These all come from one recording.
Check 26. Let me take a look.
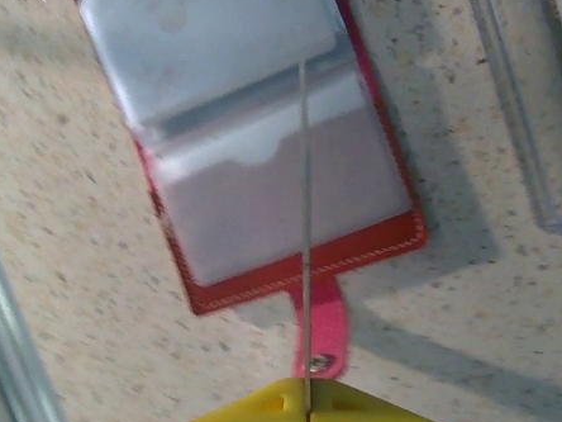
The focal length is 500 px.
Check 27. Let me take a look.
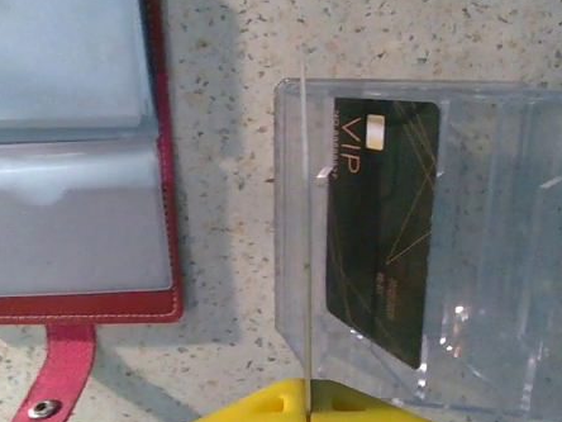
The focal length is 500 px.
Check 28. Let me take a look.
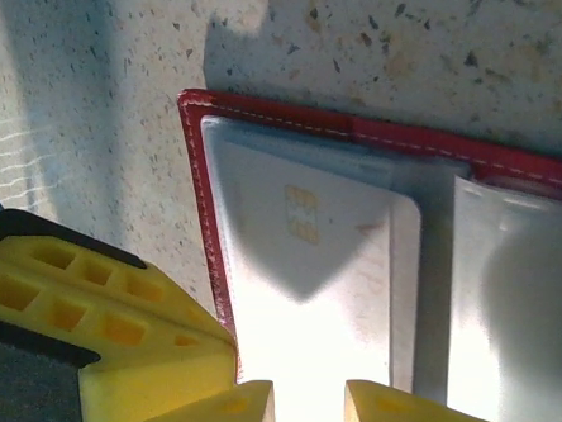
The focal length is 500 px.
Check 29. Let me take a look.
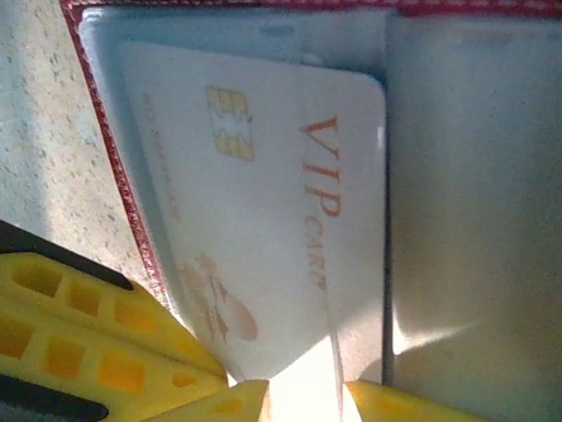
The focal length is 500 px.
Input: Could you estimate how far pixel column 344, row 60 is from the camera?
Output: Maybe 62 millimetres.
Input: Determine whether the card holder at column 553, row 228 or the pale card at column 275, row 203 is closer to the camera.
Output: The card holder.
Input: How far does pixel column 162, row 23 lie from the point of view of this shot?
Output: Pixel column 162, row 23 sits about 83 millimetres away.
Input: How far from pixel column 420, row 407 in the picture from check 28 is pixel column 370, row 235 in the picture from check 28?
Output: They're about 31 millimetres apart.
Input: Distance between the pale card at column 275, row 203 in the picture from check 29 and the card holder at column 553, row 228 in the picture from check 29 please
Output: It comes to 42 millimetres.
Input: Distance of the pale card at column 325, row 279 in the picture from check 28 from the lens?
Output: That's 106 millimetres.
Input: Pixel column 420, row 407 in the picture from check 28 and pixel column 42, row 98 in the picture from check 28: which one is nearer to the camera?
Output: It's pixel column 420, row 407 in the picture from check 28.
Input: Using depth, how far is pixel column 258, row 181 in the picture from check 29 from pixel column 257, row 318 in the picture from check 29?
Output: The distance is about 33 millimetres.
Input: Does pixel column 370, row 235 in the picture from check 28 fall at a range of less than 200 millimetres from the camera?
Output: yes
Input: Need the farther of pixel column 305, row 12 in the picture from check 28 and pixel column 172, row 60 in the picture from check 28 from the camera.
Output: The more distant is pixel column 172, row 60 in the picture from check 28.
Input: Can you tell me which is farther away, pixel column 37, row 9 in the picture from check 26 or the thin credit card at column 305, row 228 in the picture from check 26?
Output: Pixel column 37, row 9 in the picture from check 26 is the farther one.
